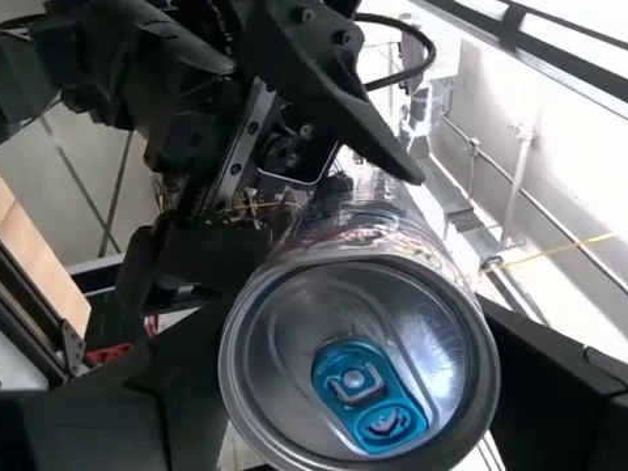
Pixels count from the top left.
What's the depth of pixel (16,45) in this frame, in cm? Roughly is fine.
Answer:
It's about 34 centimetres away.
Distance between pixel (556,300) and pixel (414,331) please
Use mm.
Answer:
Roughly 2706 millimetres.
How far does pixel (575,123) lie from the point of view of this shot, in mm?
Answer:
Around 2045 millimetres.
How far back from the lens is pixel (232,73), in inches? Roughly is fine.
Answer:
It's 7 inches away.
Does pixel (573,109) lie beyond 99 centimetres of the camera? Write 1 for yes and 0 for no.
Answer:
1
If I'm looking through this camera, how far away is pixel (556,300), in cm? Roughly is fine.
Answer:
Close to 240 centimetres.
